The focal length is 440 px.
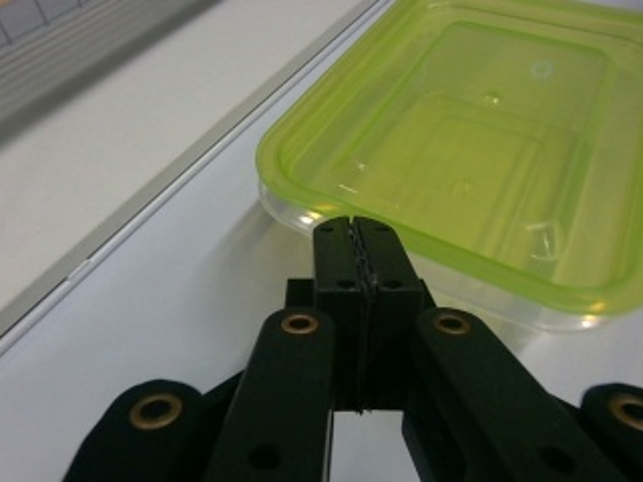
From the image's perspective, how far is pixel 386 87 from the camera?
19.6cm

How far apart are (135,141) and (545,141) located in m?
0.180

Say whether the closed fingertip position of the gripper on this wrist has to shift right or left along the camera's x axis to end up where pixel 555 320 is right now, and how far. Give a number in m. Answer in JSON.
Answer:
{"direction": "right", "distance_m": 0.045}

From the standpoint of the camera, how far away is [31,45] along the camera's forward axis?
248mm

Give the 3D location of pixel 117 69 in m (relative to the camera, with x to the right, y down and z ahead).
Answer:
(-0.109, -0.092, 0.230)

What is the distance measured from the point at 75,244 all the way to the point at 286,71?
0.137 m

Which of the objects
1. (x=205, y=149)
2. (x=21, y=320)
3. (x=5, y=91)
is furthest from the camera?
(x=5, y=91)

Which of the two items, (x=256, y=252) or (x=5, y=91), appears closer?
(x=256, y=252)

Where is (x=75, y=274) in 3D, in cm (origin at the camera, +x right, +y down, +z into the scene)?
(-9.3, 1.2, 16.1)

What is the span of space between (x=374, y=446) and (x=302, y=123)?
0.352 ft

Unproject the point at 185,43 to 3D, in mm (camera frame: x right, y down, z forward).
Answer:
(-77, -112, 244)

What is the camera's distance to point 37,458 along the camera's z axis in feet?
0.419

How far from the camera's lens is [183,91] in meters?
0.216

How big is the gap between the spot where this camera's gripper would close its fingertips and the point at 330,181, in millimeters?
73

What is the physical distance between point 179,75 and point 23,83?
84 millimetres

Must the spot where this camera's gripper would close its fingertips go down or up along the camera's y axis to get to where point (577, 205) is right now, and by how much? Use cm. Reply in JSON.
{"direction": "up", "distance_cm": 2.1}

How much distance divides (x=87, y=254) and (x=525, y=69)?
0.658 ft

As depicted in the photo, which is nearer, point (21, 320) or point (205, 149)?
point (21, 320)

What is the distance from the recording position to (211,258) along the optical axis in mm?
171

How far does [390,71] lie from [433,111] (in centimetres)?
2.7

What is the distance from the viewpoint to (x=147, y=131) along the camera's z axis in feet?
0.650

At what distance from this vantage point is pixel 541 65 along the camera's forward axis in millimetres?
193

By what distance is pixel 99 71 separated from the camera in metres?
0.229

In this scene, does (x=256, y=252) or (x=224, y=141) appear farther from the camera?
(x=224, y=141)

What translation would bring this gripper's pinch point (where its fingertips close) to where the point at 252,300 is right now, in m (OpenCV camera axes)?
(-0.032, 0.014, 0.045)

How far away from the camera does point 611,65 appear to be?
0.592ft

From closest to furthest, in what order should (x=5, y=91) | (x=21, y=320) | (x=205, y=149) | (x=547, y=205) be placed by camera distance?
(x=21, y=320)
(x=547, y=205)
(x=205, y=149)
(x=5, y=91)
